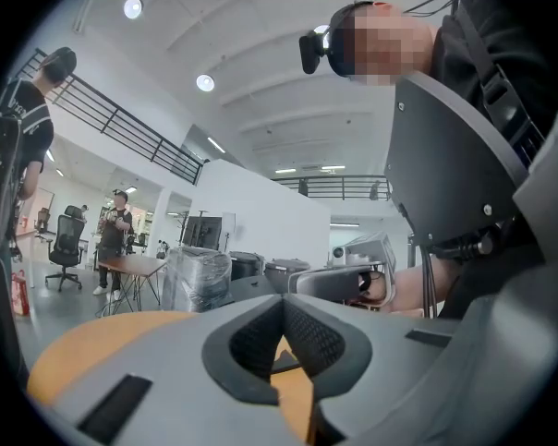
the surface at [321, 132] → the surface at [379, 117] length: 2.9 m
the surface at [379, 117] or the surface at [315, 162] farther away: the surface at [315, 162]
range the surface at [218, 196] to the surface at [204, 225]: 1.3 m
